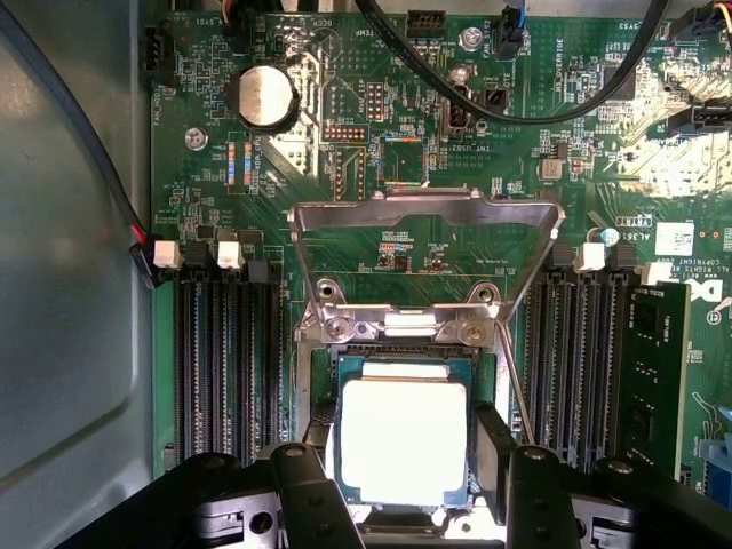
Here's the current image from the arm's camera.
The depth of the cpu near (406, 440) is 153 mm.
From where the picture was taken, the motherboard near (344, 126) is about 156 mm away.
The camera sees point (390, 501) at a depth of 154 mm.
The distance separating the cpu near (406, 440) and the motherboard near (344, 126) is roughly 110 mm.
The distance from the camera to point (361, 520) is 161 mm.
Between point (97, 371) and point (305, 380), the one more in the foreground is point (97, 371).
